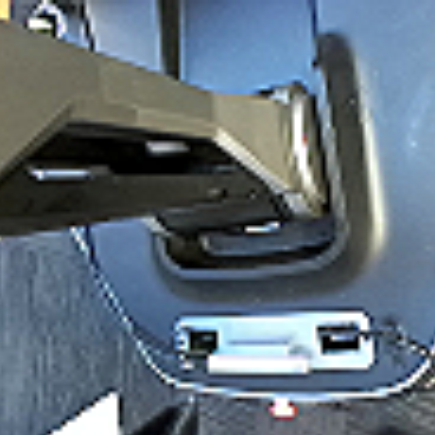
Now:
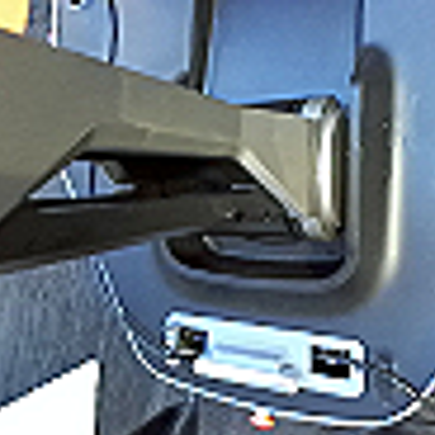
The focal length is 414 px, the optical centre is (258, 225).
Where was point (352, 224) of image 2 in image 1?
[336, 197]
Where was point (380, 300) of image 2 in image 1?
[376, 267]
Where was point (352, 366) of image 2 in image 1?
[360, 338]
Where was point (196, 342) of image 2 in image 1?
[207, 342]
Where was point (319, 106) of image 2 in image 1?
[285, 92]
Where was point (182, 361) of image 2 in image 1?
[195, 362]
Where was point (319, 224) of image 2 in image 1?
[304, 201]
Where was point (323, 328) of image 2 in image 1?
[326, 305]
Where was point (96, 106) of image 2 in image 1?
[74, 81]
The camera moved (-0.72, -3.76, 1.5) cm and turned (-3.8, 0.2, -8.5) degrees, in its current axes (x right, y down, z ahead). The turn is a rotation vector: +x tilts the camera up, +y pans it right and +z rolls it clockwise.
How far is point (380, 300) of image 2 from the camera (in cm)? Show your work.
In image 1: (376, 267)
Lens distortion: small
With the camera's turn undone = (376, 267) rotated by (3.8, -0.2, 8.5) degrees = (368, 256)
Parallax in y = 256 - 300 = -44 px
Pixels from centre = 256 - 225 = 31 px
Depth = (focal length · move down - pixels from centre · move ahead) / parallax = (414 · (-3.76) - 31 · 1.5) / (-44) = (-1556.64 - 46.5) / (-44) = -1603.14 / (-44) = 36.4 cm
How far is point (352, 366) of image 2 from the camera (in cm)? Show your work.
In image 1: (360, 338)
Lens distortion: small
With the camera's turn undone = (360, 338) rotated by (3.8, -0.2, 8.5) degrees = (341, 322)
Parallax in y = 322 - 366 = -44 px
Pixels from centre = 322 - 225 = 97 px
Depth = (focal length · move down - pixels from centre · move ahead) / parallax = (414 · (-3.76) - 97 · 1.5) / (-44) = (-1556.64 - 145.5) / (-44) = -1702.14 / (-44) = 38.7 cm
